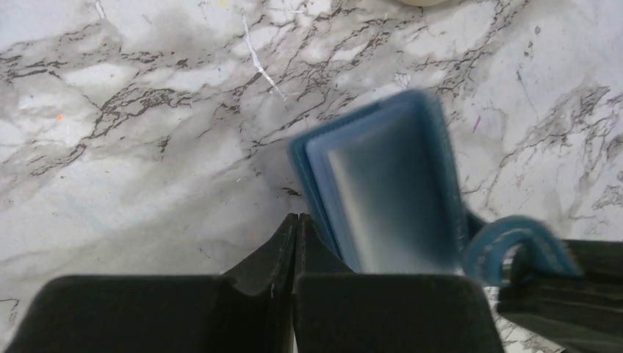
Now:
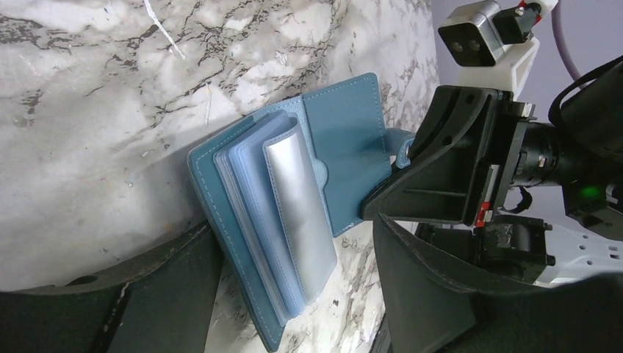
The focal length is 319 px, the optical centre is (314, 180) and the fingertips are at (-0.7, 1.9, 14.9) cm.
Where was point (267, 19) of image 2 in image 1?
[388, 41]
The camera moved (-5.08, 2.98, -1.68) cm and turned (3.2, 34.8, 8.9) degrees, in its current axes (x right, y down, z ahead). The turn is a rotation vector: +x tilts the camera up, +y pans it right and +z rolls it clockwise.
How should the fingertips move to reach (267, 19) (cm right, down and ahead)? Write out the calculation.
Match in image 1: (388, 41)
Lens distortion: small
With the camera's turn undone = (388, 41) rotated by (-3.2, -34.8, -8.9) degrees = (165, 59)
Disparity in x = 165 - 267 = -102 px
Pixels from centre = 165 - 314 = -149 px
Depth = (focal length × move right - pixels from centre × move ahead) / disparity = (319 × (-5.08) - (-149) × (-1.68)) / (-102) = (-1620.52 - 250.32) / (-102) = -1870.84 / (-102) = 18.3 cm
Right of the camera = (x - centre x) × depth / focal length = (267 - 314) × 18.3 / 319 = -2.7 cm
Down from the camera = (y - centre y) × depth / focal length = (19 - 180) × 18.3 / 319 = -9.2 cm
Offset = (right, down, depth) - fingertips = (-2.7, -9.2, 18.3) - (-0.7, 1.9, 14.9) = (-2.0, -11.1, 3.4) cm
Is that point where the fingertips would close? no
